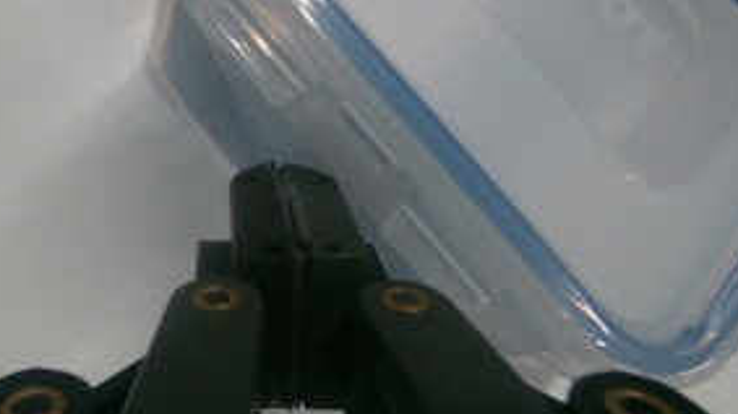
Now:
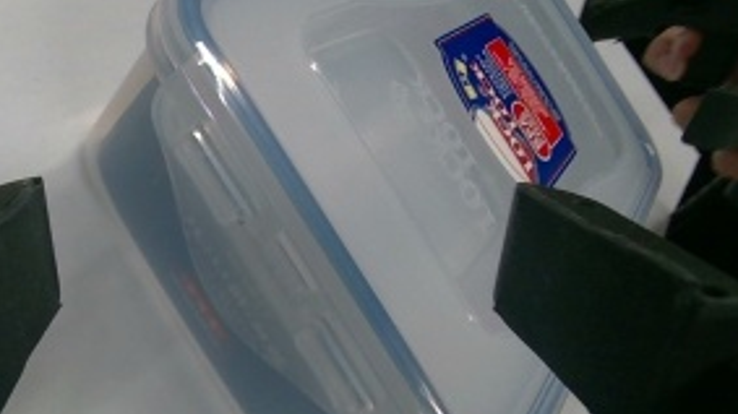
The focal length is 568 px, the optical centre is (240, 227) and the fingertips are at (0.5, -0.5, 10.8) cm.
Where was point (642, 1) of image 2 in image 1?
out of view
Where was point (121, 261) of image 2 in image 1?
[207, 167]
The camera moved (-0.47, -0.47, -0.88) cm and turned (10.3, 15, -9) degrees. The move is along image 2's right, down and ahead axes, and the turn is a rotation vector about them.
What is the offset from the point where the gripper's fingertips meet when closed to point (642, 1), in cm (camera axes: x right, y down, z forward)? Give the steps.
In image 1: out of view, so can't triangulate
Depth by eye ≈ 26.2 cm
Right of the camera ≈ 18.8 cm
Down from the camera ≈ -10.6 cm
Offset = (right, down, depth) - fingertips = (18.8, -10.6, 26.2) - (0.5, -0.5, 10.8) = (18.3, -10.1, 15.4) cm
Between the fingers? no
